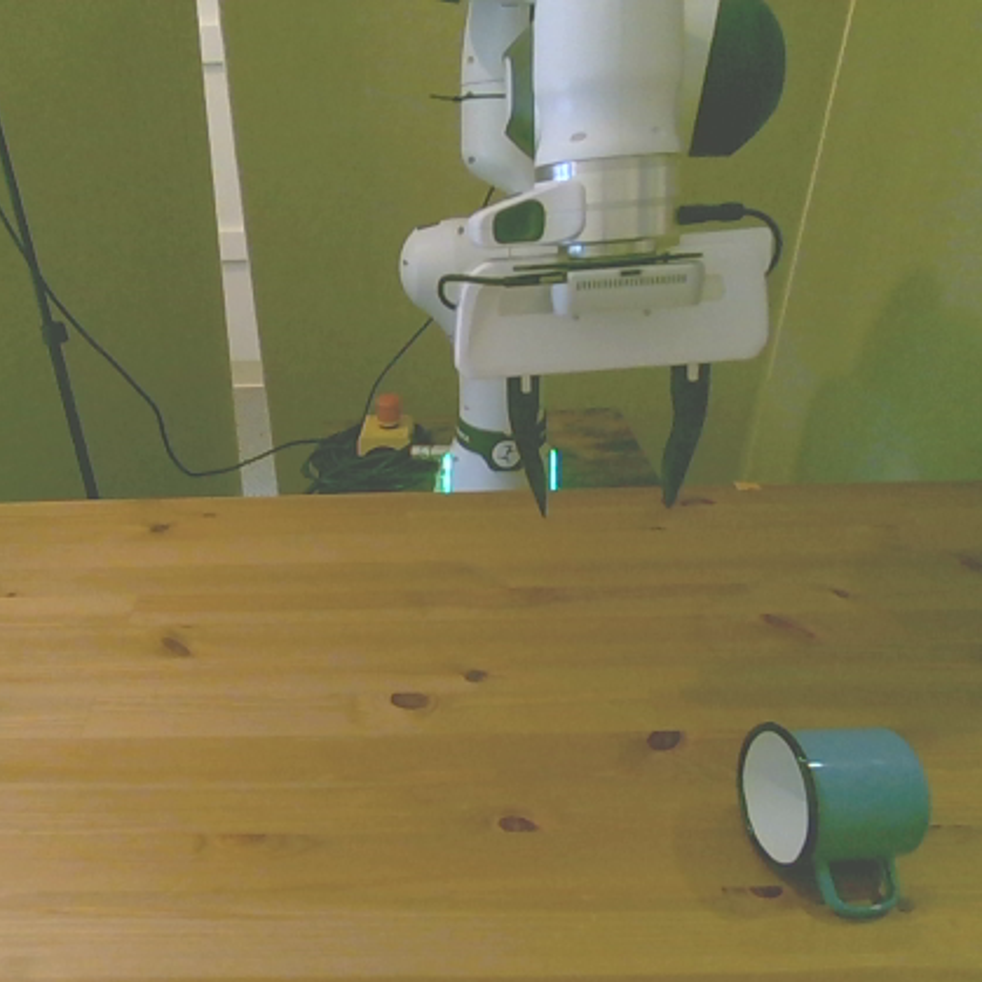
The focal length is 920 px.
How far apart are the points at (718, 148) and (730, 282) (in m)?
0.12
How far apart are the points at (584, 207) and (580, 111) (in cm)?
5.2
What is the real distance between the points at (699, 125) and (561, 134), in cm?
12.5
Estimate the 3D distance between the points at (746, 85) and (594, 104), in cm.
13.2
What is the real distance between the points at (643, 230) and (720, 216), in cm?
6.5
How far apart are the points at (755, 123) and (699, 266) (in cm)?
12.1
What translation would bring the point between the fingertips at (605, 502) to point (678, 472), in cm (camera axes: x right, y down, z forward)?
4.3, -1.9, -2.2
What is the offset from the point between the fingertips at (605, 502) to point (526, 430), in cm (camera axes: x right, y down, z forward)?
-6.0, -4.7, -2.5
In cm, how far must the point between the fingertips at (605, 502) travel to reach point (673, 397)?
8.4
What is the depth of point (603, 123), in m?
0.52
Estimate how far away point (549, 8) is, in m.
0.52
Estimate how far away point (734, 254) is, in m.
0.56
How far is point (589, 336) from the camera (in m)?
0.58
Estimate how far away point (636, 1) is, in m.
0.50
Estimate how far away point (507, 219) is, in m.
0.55
